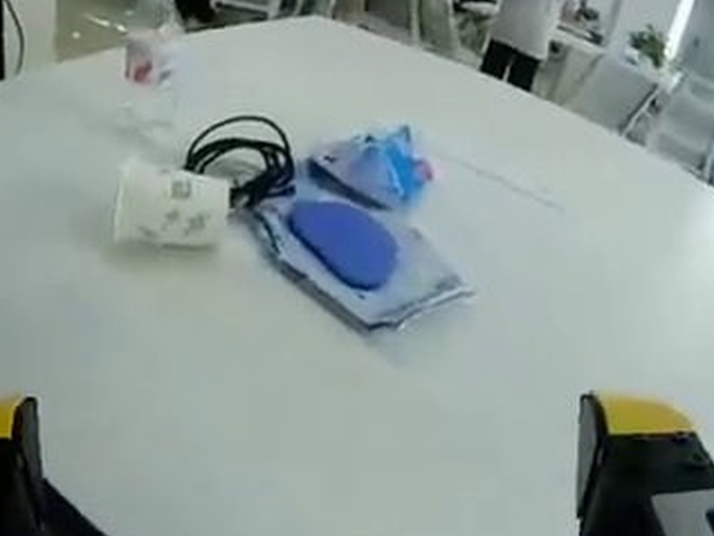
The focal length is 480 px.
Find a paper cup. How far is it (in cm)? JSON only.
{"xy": [169, 207], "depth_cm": 33.5}
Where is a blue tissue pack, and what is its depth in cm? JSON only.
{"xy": [358, 259], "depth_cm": 38.0}
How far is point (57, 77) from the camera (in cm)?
60.8
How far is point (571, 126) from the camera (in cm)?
90.2
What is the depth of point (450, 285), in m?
0.364
